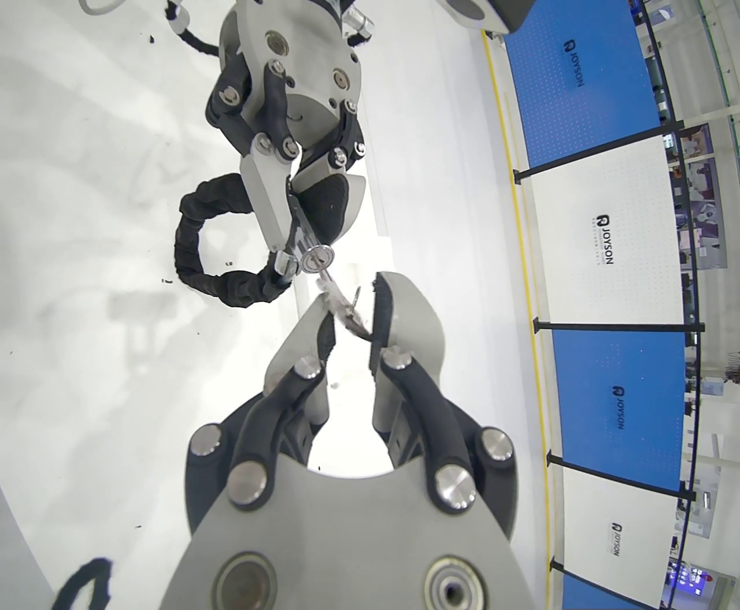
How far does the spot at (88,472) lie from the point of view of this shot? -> 0.30 metres
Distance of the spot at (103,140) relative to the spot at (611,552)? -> 4.56 metres
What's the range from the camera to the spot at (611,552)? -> 2.46 metres
